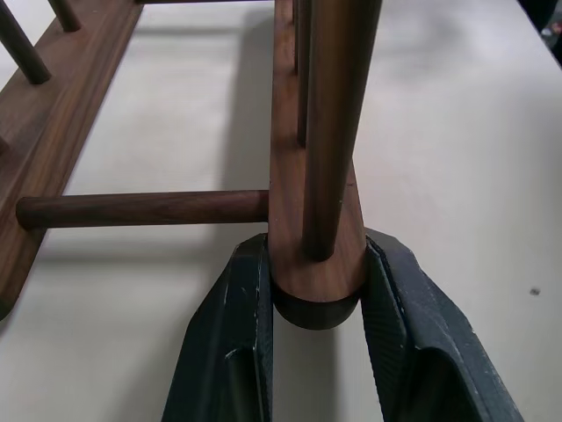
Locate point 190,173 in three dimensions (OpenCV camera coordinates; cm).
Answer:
(-3.7, -1.6, 14.2)

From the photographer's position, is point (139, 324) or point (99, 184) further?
point (99, 184)

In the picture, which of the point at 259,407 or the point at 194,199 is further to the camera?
the point at 194,199

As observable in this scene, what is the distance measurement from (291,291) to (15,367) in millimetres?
85

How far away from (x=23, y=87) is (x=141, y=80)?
5.4 centimetres

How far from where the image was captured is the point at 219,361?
57mm

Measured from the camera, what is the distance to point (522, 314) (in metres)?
0.108

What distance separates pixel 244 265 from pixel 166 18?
0.201 meters

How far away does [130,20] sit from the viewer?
0.200 m

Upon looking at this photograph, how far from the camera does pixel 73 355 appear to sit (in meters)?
0.100

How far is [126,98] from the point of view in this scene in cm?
17.0

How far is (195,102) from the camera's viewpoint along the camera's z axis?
168 millimetres

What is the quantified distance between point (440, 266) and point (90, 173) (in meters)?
0.139

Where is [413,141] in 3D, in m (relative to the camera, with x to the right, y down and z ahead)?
(0.058, -0.031, 0.152)

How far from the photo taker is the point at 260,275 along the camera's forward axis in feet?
0.242

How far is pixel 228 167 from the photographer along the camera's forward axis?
0.143 meters

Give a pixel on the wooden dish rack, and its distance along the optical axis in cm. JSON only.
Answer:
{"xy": [315, 256], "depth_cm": 8.0}

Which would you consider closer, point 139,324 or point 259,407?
point 259,407
